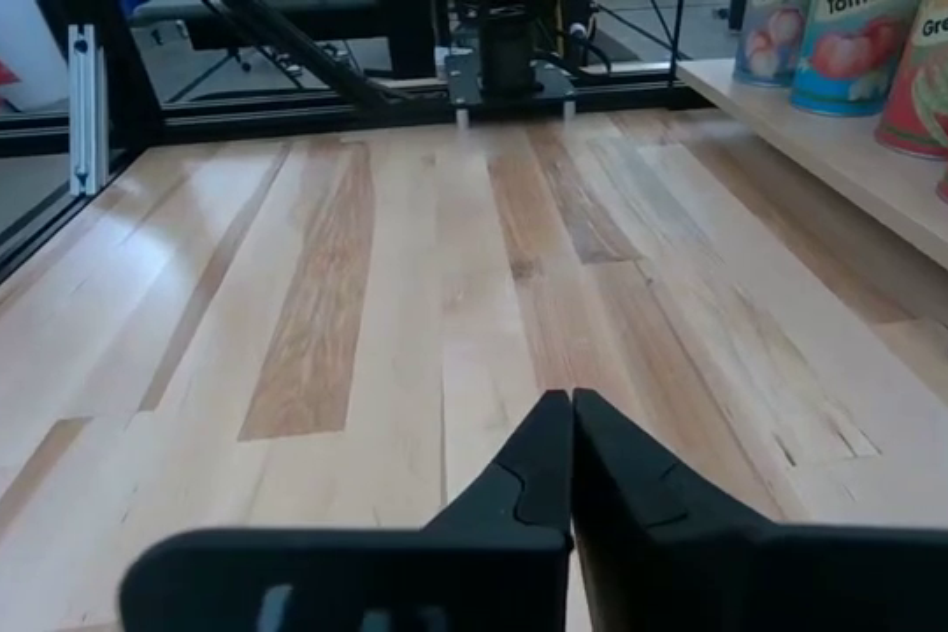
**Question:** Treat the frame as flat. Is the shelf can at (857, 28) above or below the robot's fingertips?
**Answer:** above

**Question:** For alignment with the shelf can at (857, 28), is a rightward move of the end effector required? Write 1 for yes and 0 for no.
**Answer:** 1

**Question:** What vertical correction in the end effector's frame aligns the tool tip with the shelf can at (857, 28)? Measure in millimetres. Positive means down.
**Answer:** -107

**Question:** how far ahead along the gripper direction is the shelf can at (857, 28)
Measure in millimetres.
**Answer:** 335

